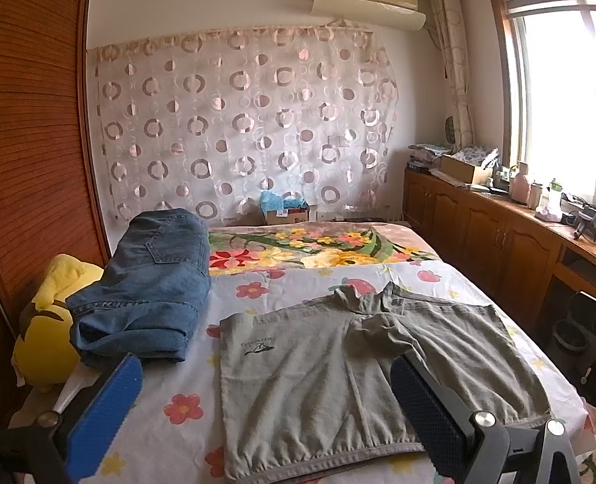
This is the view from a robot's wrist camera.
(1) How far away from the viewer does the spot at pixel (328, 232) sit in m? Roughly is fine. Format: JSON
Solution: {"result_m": 1.5}
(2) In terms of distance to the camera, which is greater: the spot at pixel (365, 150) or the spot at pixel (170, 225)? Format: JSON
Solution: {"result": "spot at pixel (365, 150)"}
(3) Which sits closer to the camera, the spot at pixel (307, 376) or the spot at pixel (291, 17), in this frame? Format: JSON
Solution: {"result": "spot at pixel (307, 376)"}
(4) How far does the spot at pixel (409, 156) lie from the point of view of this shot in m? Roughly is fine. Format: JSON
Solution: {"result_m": 2.3}
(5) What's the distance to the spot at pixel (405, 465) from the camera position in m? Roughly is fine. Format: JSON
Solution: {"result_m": 0.2}
